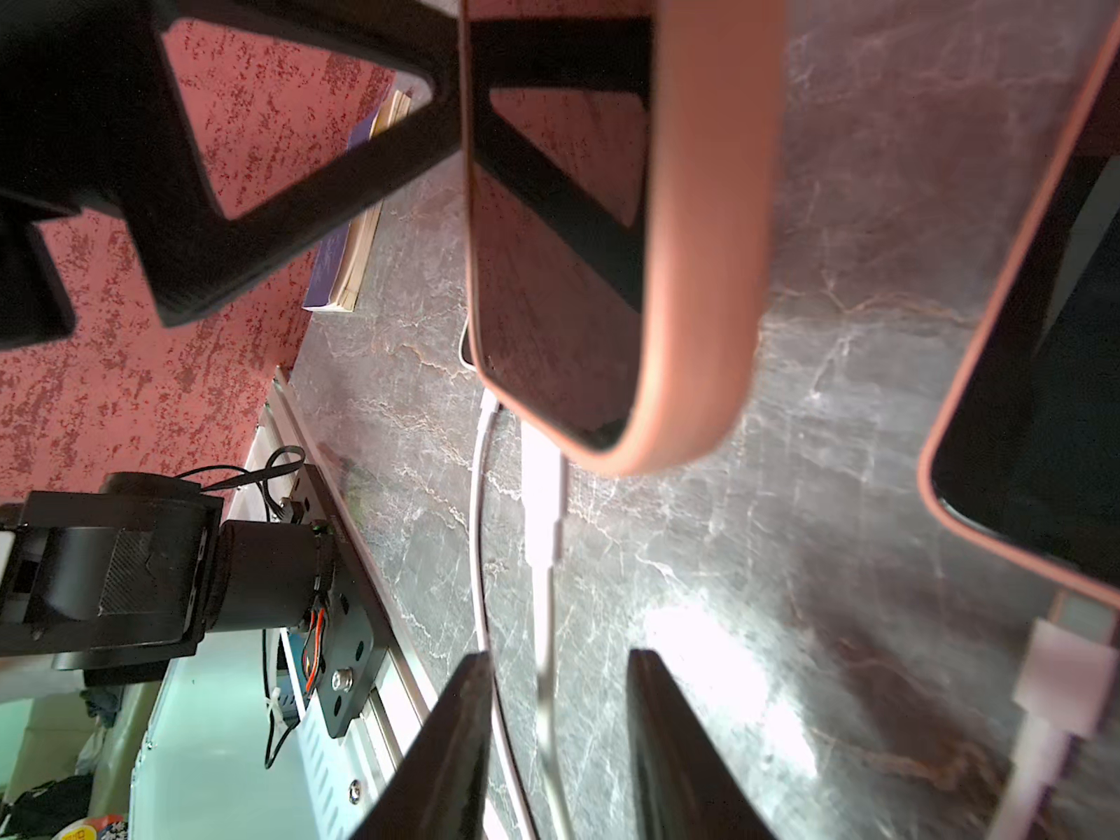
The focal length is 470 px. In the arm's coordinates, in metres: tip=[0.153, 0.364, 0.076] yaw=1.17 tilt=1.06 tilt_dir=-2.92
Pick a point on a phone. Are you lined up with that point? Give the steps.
Phone: pixel (1076, 462)
Where the gripper would land if lowered vertically: (714, 654)
Offset right in the image ≈ 0.082 m
Offset up in the image ≈ 0.039 m
Image right, in the arm's axes = (cos(yaw), sin(yaw)) = (cos(1.17), sin(1.17)) = (0.390, 0.921)
Image up, in the arm's axes = (-sin(yaw), cos(yaw)) = (-0.921, 0.390)
Move = offset right · image right + offset up · image up = 0.082 · (0.390, 0.921) + 0.039 · (-0.921, 0.390) = (-0.004, 0.091) m
Goal = tip + move = (0.153, 0.364) + (-0.004, 0.091) = (0.149, 0.455) m
Distance to move = √((-0.004)² + 0.091²) = 0.091 m
Lined up (within 0.02 m)? 0.091 ≥ 0.02, so no
